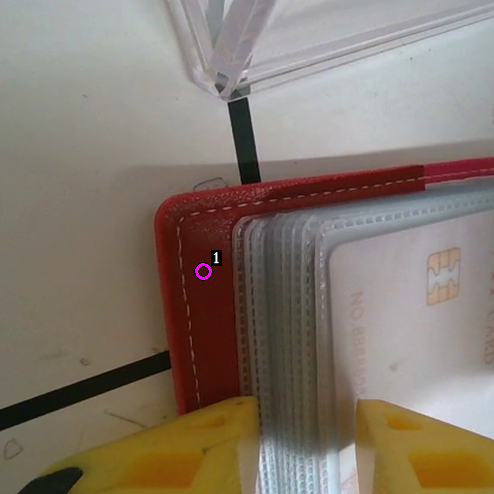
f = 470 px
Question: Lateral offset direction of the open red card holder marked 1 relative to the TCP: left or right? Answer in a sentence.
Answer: To reach the open red card holder marked 1, the hand has to go left.

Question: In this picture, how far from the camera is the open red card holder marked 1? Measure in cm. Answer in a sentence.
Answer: The camera's distance to the open red card holder marked 1 comes out to 8.2 cm.

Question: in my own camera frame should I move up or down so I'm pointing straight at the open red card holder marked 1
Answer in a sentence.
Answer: In the gripper's camera frame, the direction toward the open red card holder marked 1 is up.

